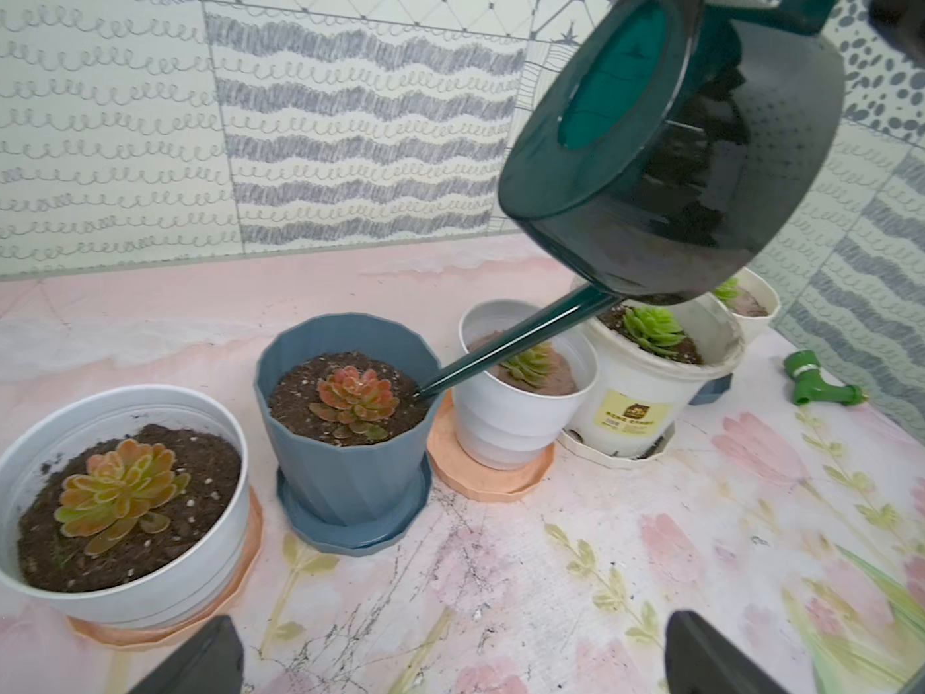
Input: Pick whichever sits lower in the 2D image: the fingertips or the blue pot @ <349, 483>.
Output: The fingertips are lower in the 2D image.
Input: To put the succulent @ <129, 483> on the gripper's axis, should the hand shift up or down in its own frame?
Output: Shift down.
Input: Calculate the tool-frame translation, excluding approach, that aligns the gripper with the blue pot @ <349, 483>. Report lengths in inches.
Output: It's 2.8 in left and 4.3 in down.
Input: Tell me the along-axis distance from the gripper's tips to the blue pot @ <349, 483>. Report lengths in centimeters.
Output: Roughly 18.5 cm.
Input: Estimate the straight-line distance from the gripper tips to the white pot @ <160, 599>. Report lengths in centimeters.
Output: Roughly 22.8 cm.
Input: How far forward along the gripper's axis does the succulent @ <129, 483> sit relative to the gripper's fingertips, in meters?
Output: Around 0.140 m forward.
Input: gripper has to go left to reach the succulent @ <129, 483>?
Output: yes
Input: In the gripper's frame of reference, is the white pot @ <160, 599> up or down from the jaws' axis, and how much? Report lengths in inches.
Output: Shift 4.7 in down.
